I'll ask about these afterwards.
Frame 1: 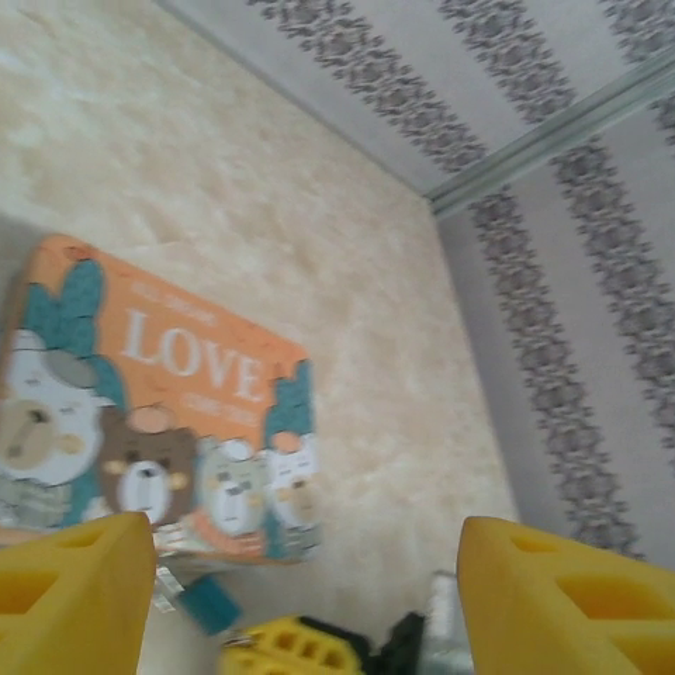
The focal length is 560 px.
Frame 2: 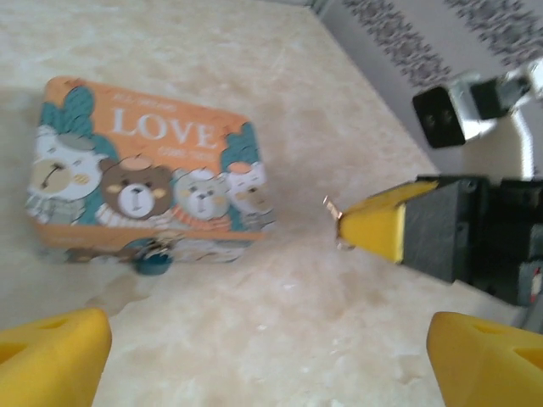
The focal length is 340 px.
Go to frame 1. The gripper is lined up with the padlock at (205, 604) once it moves 5 cm left and 15 cm down.
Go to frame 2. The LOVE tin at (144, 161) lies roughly 19 cm from the fingertips.
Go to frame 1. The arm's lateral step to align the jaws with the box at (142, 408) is 7 cm left.
